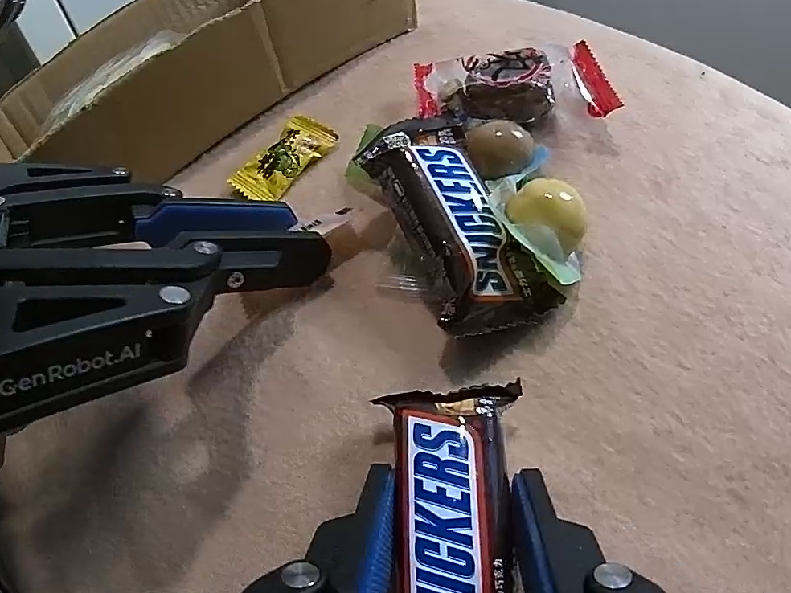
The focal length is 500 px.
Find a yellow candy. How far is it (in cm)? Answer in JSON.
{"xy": [545, 202], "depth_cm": 14.5}
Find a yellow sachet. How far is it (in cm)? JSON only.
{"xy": [304, 141], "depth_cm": 19.5}
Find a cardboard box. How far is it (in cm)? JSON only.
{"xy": [147, 90], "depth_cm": 16.0}
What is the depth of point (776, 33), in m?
0.429
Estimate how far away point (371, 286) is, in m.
0.165
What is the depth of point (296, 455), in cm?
14.0
